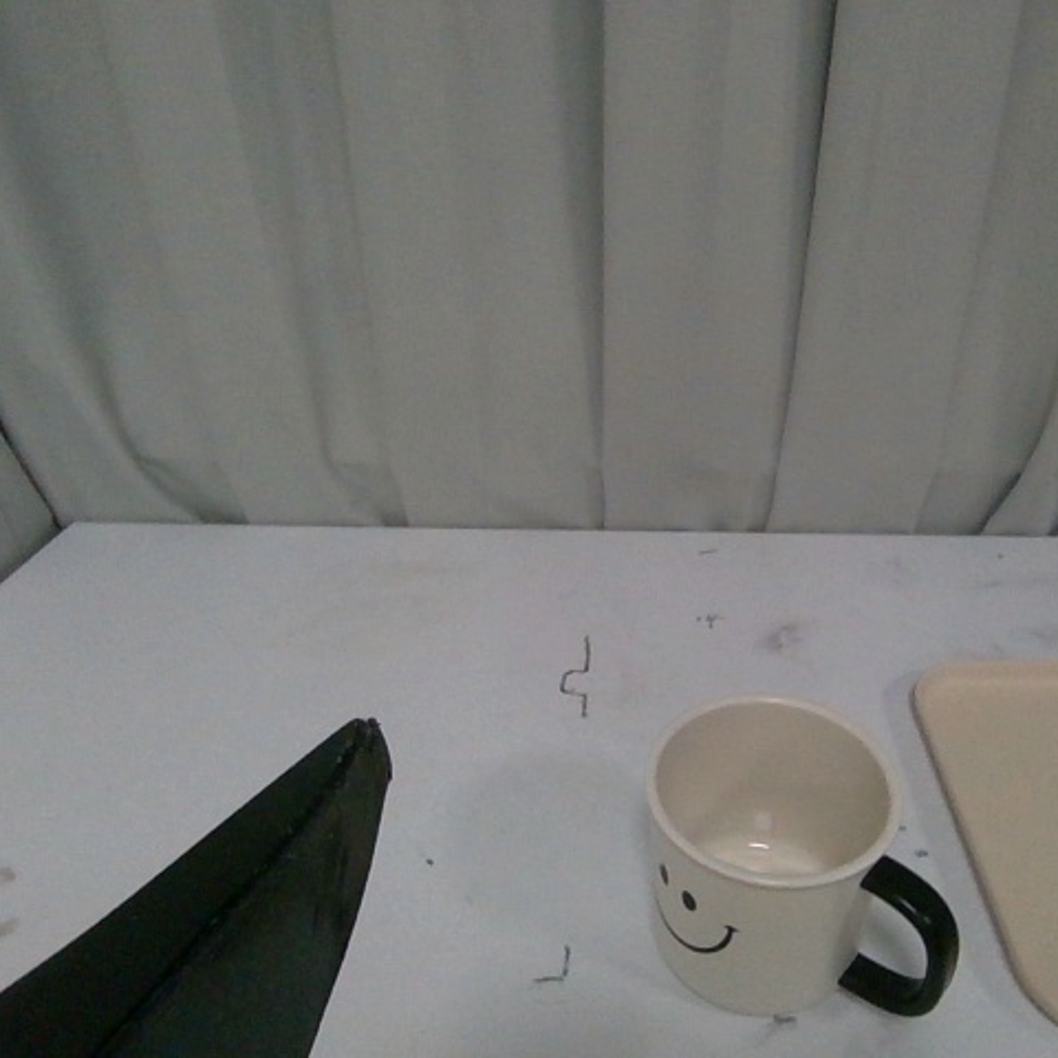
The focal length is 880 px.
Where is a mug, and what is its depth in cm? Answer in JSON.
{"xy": [772, 799], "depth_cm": 39.0}
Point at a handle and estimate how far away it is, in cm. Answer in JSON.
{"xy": [891, 990], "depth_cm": 32.2}
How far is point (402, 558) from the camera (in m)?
0.606
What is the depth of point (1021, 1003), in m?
0.337
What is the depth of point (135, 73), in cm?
44.9
